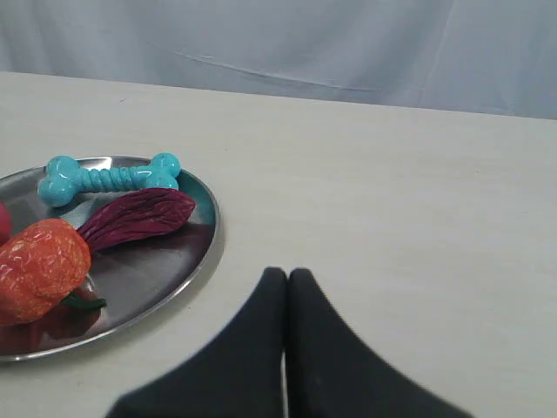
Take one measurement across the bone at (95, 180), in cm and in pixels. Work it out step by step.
Real span: about 13.1 cm
Edges: (40, 182), (175, 178)
Span in pixels = sqrt((175 - 40)^2 + (182 - 178)^2) = 135 px
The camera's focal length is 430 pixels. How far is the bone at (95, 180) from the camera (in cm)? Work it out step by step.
Distance = focal length * real span / span in pixels = 430 * 13.1 / 135 = 41.7 cm
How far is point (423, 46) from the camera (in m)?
0.794
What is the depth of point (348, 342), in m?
0.080
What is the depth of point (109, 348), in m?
0.307
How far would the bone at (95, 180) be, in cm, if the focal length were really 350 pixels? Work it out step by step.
Distance = focal length * real span / span in pixels = 350 * 13.1 / 135 = 34.0 cm
